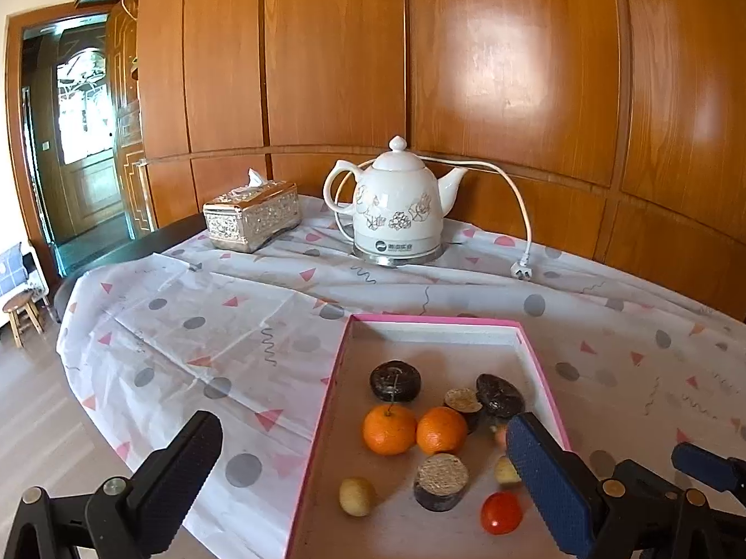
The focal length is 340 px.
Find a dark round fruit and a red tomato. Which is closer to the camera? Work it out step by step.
Dark round fruit: pixel (395, 381), depth ≈ 28.6 cm
Red tomato: pixel (500, 513), depth ≈ 17.8 cm
Compare the depths: 17.8 < 28.6
Closer to the camera: red tomato
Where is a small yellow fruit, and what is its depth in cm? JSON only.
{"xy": [358, 498], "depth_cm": 19.7}
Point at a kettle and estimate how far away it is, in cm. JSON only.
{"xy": [398, 207], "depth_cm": 48.8}
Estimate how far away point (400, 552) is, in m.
0.18
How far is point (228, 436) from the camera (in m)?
0.26
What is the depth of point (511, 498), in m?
0.19
